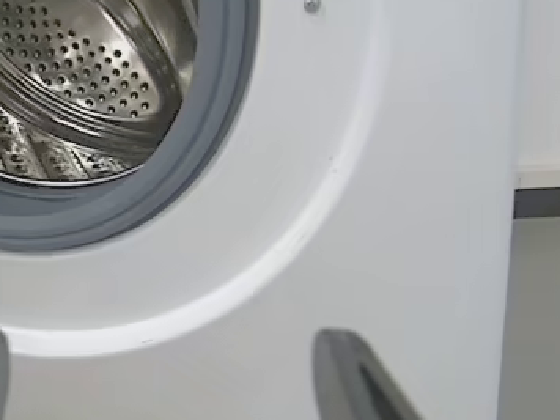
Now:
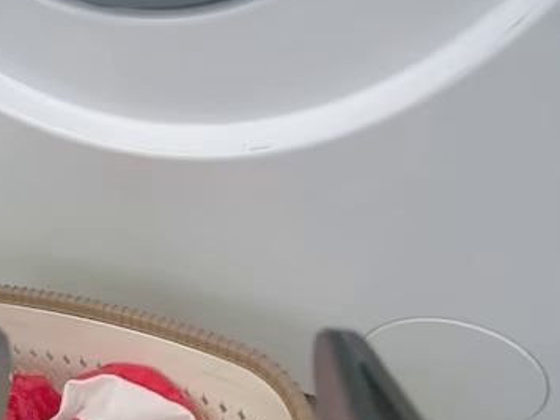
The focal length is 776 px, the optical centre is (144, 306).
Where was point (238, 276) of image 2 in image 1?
out of view
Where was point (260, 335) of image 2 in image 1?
out of view
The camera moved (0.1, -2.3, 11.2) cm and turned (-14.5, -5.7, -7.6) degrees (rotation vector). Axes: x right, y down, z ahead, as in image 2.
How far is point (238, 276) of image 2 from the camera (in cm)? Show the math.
In image 1: out of view, so can't triangulate
Depth ~ 50.0 cm
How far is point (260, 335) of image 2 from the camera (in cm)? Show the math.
In image 1: out of view, so can't triangulate
Depth ~ 53.5 cm
